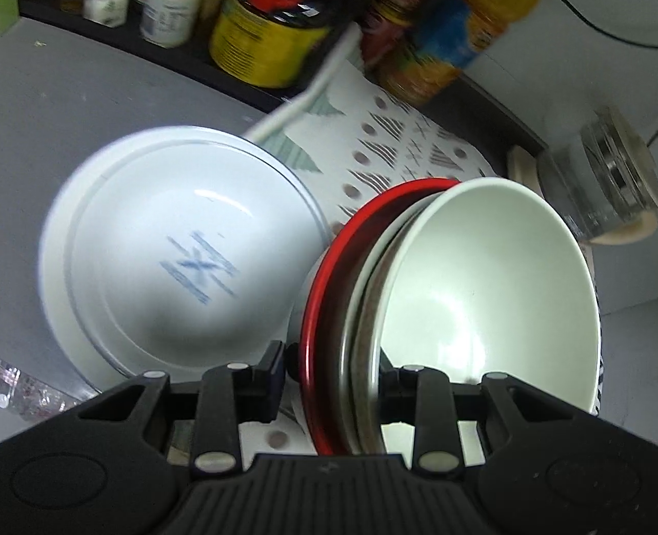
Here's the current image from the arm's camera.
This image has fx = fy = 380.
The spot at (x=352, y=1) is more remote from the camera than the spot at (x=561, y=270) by 5.1 centimeters.
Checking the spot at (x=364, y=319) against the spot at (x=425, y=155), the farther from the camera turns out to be the spot at (x=425, y=155).
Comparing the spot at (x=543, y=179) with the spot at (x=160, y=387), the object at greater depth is the spot at (x=543, y=179).
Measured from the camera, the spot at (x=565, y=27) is 34.0 centimeters away.
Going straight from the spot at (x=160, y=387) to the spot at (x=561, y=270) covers 18.3 centimeters.
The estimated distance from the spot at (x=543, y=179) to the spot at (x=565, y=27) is 20.8 centimeters.
